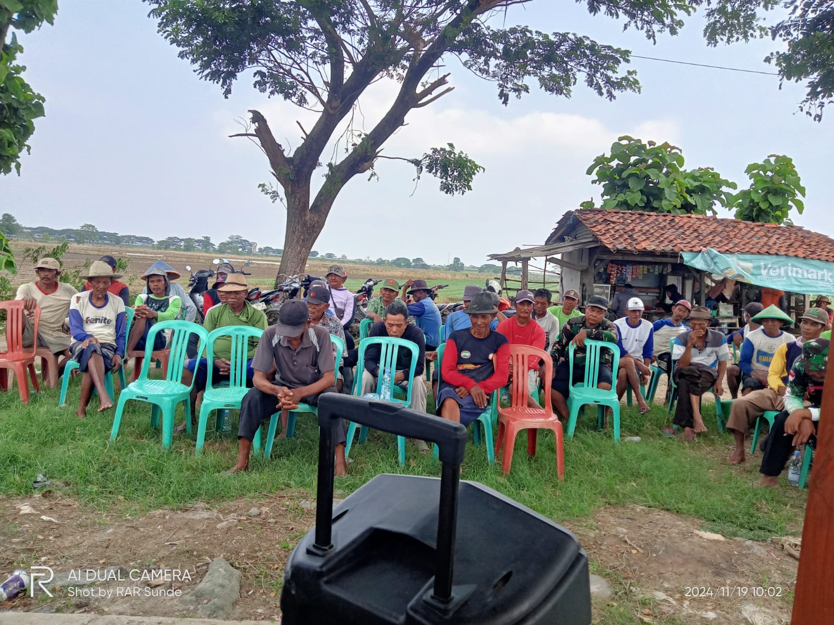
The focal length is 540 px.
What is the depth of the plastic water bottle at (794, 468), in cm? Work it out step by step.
Opposite edges: (797, 450), (791, 485)
Physical size ≈ 30.0 cm
Size in pixels = √((797 − 791)² + (485 − 450)²) = 36 px
Depth = focal length × physical size ÷ size in pixels = 540 × 30.0 ÷ 36 = 450.0 cm
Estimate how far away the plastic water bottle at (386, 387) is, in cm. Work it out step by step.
Opposite edges: (389, 369), (385, 400)
Physical size ≈ 29.8 cm
Size in pixels = √((389 − 385)² + (400 − 369)²) = 31 px
Depth = focal length × physical size ÷ size in pixels = 540 × 29.8 ÷ 31 = 519.1 cm
